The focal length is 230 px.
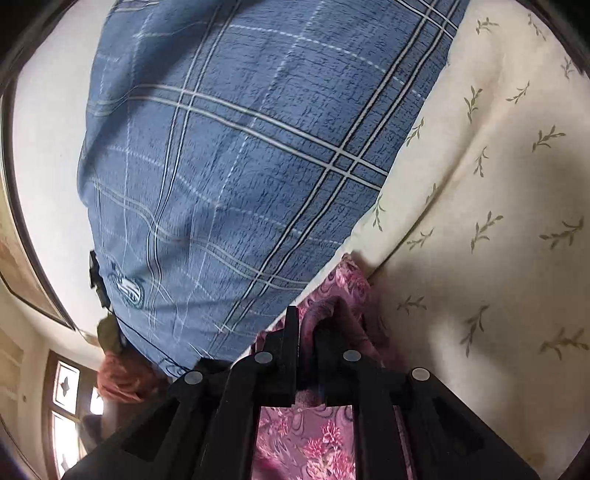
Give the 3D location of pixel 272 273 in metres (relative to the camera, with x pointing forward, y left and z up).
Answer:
(0.247, 0.029, -0.023)

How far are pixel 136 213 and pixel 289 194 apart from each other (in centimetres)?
21.0

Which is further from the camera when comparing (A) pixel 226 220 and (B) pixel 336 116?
(A) pixel 226 220

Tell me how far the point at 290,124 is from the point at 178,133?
10.8 cm

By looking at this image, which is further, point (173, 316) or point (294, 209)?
point (173, 316)

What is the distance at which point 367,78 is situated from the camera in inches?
4.57

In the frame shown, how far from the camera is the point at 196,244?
0.242 metres

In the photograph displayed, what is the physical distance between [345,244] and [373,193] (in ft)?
0.164

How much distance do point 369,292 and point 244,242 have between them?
132mm

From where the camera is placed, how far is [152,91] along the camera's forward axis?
0.472 feet

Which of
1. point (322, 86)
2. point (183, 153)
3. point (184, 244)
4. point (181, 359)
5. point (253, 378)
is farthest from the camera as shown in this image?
point (181, 359)

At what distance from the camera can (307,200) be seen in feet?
0.608

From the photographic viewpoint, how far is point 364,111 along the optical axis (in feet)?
0.436

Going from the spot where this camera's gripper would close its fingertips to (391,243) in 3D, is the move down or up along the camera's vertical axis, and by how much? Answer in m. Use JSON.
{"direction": "up", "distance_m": 0.042}

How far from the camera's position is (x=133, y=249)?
0.279m

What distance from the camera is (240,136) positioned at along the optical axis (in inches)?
6.25

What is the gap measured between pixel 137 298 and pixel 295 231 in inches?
14.97

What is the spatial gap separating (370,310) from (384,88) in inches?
6.38

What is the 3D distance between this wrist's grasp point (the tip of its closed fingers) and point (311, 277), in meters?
0.115

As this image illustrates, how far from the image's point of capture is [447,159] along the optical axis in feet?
0.363

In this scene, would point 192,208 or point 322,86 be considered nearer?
point 322,86

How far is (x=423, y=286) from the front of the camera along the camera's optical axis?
127 mm

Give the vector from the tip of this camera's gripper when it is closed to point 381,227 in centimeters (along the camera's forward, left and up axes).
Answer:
(2.5, -5.7, 5.4)

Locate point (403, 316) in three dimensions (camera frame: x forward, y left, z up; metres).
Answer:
(0.134, -0.069, -0.042)

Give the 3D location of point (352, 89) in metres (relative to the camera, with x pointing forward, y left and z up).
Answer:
(0.124, -0.036, 0.111)

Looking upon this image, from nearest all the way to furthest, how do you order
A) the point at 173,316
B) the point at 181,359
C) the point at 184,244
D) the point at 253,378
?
the point at 253,378, the point at 184,244, the point at 173,316, the point at 181,359

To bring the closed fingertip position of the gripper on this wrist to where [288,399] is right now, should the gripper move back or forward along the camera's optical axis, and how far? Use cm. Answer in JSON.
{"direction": "back", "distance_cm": 6.4}
